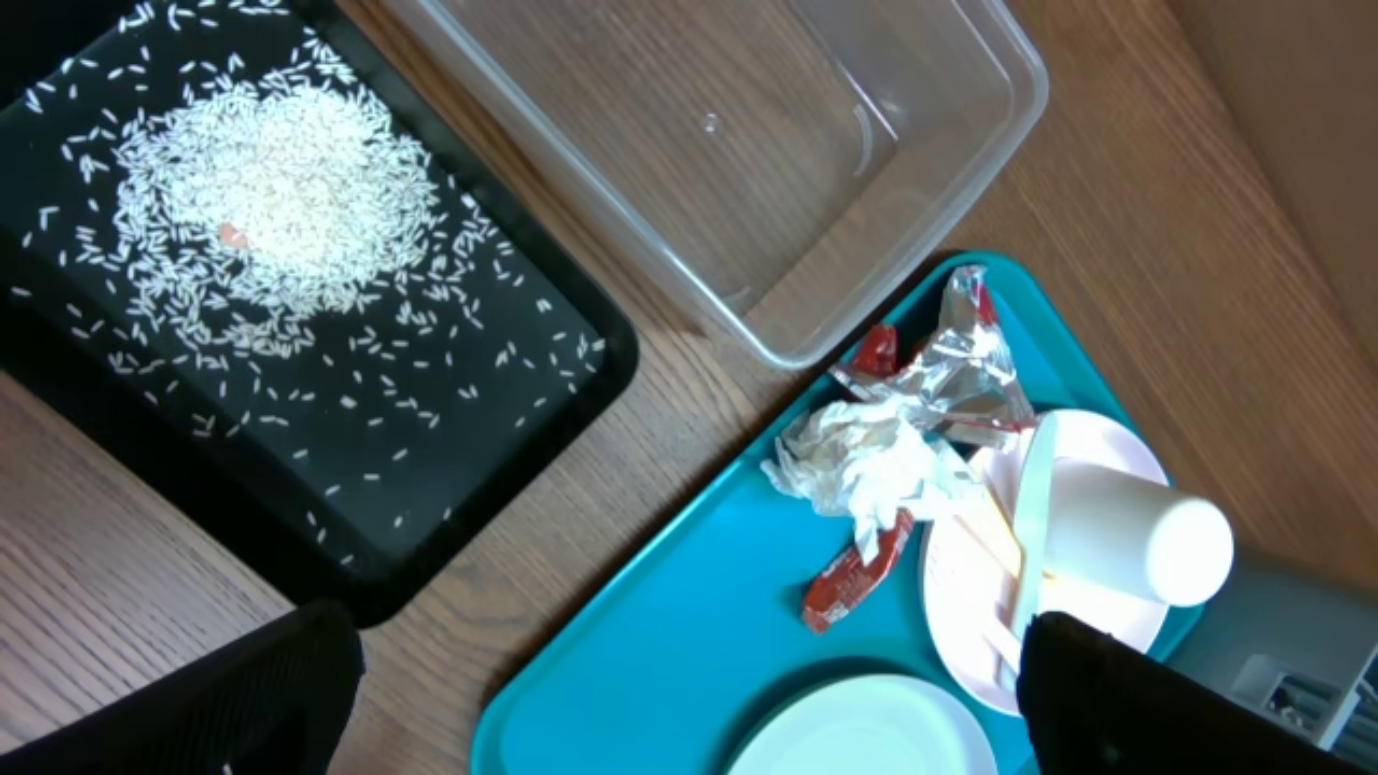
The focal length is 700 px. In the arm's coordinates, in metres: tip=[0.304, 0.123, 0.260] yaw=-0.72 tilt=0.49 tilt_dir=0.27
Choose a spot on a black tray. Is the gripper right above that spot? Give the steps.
Black tray: at (317, 539)
Where the gripper would land: (536, 428)
Error right in the image ≈ -0.100 m
Error up in the image ≈ -0.049 m
Image right, in the arm's axes = (cos(yaw), sin(yaw)) = (cos(-0.72), sin(-0.72)) = (0.752, -0.659)
Image up, in the arm's axes = (-sin(yaw), cos(yaw)) = (0.659, 0.752)
Move = error right * image right + error up * image up = -0.100 * (0.752, -0.659) + (-0.049) * (0.659, 0.752) = (-0.107, 0.029) m
Target = tip + move = (0.304, 0.123) + (-0.107, 0.029) = (0.197, 0.152) m
Length of the move = sqrt((-0.107)^2 + 0.029^2) = 0.111 m
Lined up (within 0.02 m)? 0.111 >= 0.02, so no
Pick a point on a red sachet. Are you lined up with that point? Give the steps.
Red sachet: at (830, 606)
Where the gripper would land: (536, 428)
Error right in the image ≈ 0.154 m
Error up in the image ≈ -0.097 m
Image right, in the arm's axes = (cos(yaw), sin(yaw)) = (cos(-0.72), sin(-0.72)) = (0.752, -0.659)
Image up, in the arm's axes = (-sin(yaw), cos(yaw)) = (0.659, 0.752)
Move = error right * image right + error up * image up = 0.154 * (0.752, -0.659) + (-0.097) * (0.659, 0.752) = (0.052, -0.174) m
Target = tip + move = (0.304, 0.123) + (0.052, -0.174) = (0.356, -0.051) m
Length of the move = sqrt(0.052^2 + (-0.174)^2) = 0.182 m
Lined up (within 0.02 m)? 0.182 >= 0.02, so no
